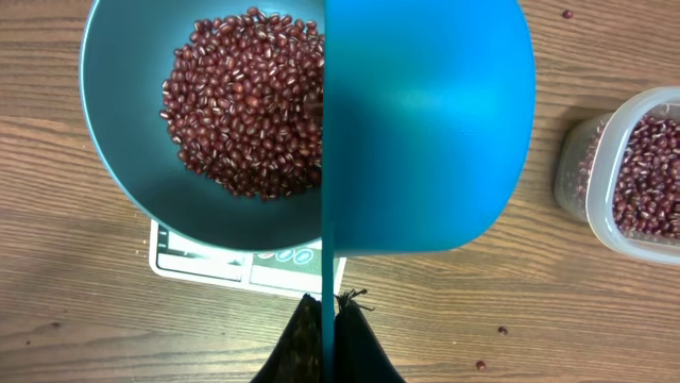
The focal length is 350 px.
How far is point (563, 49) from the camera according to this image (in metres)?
0.282

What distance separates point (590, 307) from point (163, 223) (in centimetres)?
37.1

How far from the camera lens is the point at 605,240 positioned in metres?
0.238

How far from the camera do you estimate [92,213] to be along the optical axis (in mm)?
273

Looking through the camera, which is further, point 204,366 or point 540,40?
point 204,366

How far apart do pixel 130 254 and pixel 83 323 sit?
74 mm

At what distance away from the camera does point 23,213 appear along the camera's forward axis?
0.269 m

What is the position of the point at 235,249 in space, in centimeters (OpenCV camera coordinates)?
(-5.4, 3.2, 18.3)

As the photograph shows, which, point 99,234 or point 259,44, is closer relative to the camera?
point 259,44

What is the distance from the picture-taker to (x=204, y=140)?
0.218 metres

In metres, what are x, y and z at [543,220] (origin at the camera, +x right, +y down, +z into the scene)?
(0.183, 0.028, 0.304)

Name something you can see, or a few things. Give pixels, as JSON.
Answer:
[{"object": "small blue scoop", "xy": [426, 127]}]

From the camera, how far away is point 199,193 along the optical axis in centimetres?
21.2

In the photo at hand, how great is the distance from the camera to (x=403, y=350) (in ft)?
1.028

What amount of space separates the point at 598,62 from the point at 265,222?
0.301 metres

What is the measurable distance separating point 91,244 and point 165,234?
0.227 ft

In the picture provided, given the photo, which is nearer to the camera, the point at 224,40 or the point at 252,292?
the point at 224,40

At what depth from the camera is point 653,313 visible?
0.328 m
